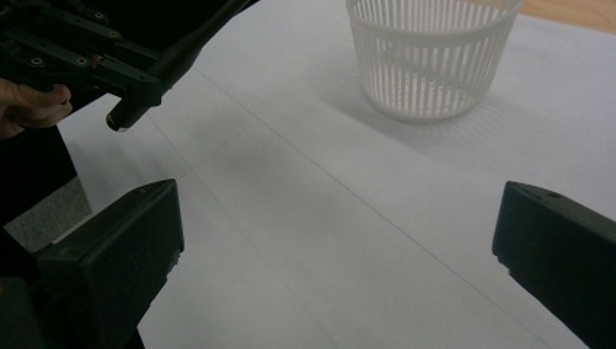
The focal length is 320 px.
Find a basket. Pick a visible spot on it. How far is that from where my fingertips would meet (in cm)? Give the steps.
Where the fingertips would meet: pixel (332, 192), depth ≈ 11.2 cm
Basket: pixel (430, 41), depth ≈ 22.8 cm
Ahead = object depth - fingertip depth = 22.8 - 11.2 = 11.6 cm
Right of the fingertips ≈ 8.0 cm
Down from the fingertips ≈ -10.3 cm
Straight-line distance = sqrt(ahead^2 + right^2 + down^2) = sqrt(11.6^2 + 8.0^2 + (-10.3)^2) = 17.5 cm
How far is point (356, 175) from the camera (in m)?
0.283
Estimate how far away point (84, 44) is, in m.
0.223
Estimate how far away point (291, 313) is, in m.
0.226
